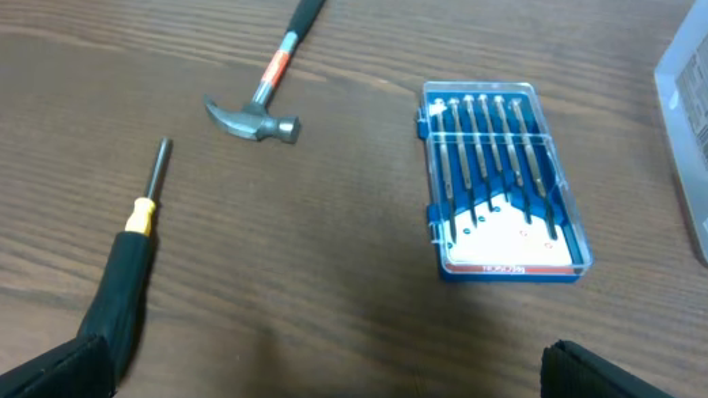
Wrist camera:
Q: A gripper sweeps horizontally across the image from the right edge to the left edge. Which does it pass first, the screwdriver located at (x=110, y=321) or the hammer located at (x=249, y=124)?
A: The hammer.
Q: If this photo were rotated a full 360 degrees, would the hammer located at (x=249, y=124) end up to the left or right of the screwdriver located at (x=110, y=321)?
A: Right.
